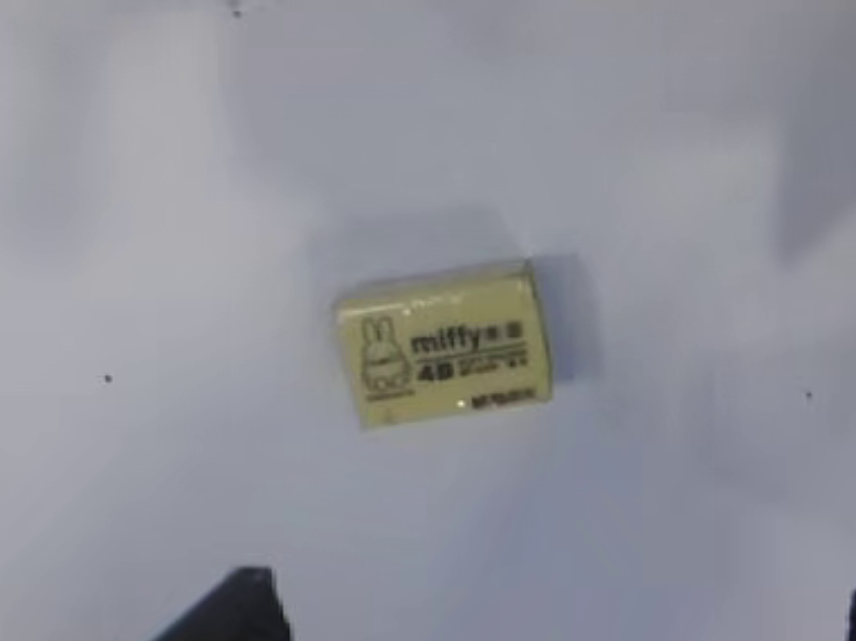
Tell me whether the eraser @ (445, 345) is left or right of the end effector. left
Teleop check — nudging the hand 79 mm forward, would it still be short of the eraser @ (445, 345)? No.
